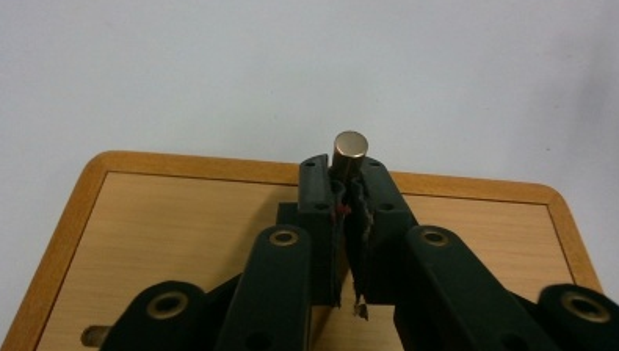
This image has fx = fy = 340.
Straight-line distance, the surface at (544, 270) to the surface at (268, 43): 6.4 in.
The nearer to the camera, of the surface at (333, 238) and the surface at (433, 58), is the surface at (333, 238).
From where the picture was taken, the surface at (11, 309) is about 4.3 in away.
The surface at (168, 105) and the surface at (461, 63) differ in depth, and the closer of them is the surface at (168, 105).
